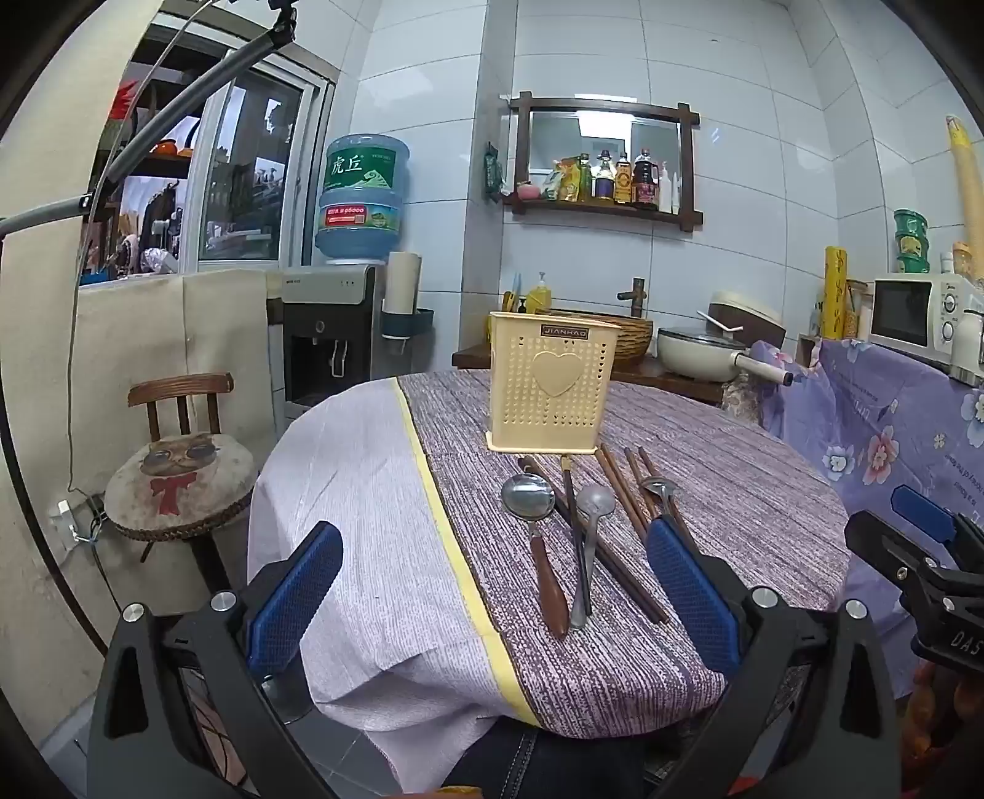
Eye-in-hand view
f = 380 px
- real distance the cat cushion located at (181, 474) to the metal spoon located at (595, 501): 62.5 centimetres
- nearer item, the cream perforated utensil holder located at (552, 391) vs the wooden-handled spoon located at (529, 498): the wooden-handled spoon
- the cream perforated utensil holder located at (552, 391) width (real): 13.1 centimetres
